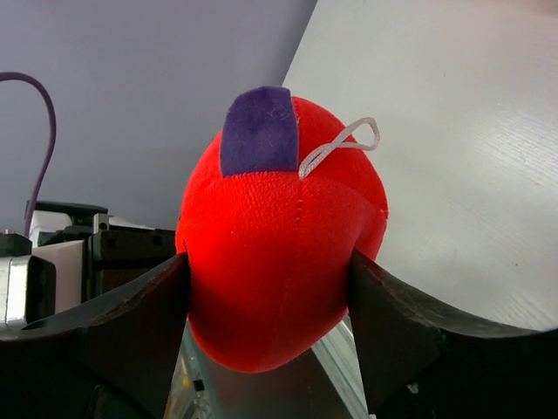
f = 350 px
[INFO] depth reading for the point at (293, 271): 11.8 centimeters
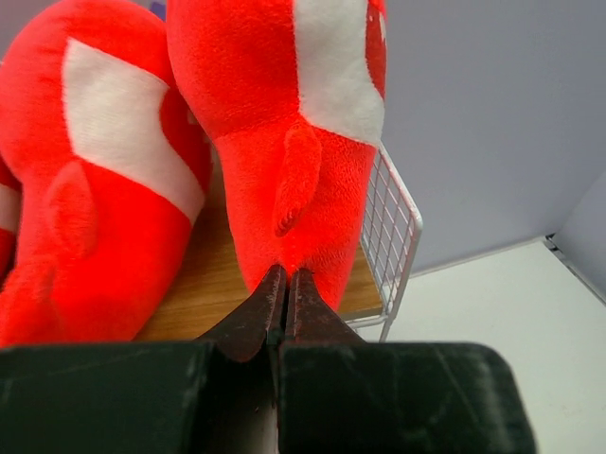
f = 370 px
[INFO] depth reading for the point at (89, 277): 14.6 centimeters
